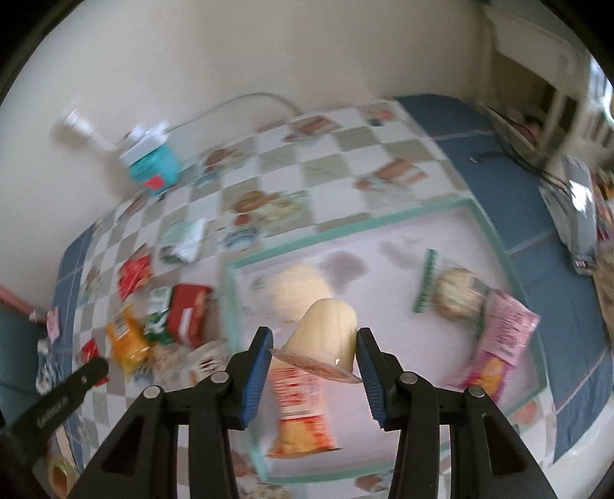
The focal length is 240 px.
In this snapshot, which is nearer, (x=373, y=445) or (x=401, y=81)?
(x=373, y=445)

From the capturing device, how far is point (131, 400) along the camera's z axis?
0.757 feet

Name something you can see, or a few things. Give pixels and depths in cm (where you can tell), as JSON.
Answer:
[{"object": "pink packet", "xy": [498, 338], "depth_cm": 14.9}, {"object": "orange-red packet", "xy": [299, 414], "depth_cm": 16.1}, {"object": "clear tray", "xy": [495, 238]}, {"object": "pale yellow jelly cup", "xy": [325, 331], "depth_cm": 11.2}]

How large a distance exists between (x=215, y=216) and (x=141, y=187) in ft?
1.02

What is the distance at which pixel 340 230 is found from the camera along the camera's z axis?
0.24 meters

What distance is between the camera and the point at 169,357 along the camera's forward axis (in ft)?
0.82

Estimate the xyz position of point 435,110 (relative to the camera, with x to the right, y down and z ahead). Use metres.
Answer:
(0.251, -0.323, 0.345)

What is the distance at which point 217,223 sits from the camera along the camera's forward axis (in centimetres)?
31.9

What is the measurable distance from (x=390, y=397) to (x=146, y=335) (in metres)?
0.30

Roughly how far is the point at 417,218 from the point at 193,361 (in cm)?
29.5

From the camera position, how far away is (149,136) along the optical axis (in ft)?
0.96

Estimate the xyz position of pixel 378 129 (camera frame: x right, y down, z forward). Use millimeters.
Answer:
(115, -239, 339)

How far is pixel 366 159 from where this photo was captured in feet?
1.03

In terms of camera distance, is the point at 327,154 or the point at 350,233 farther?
the point at 327,154

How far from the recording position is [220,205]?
33.5 cm

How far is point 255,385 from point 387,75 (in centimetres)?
54.2

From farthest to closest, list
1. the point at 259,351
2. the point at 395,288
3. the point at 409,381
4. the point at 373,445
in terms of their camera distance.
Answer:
the point at 395,288 → the point at 373,445 → the point at 259,351 → the point at 409,381

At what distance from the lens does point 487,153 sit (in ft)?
0.91
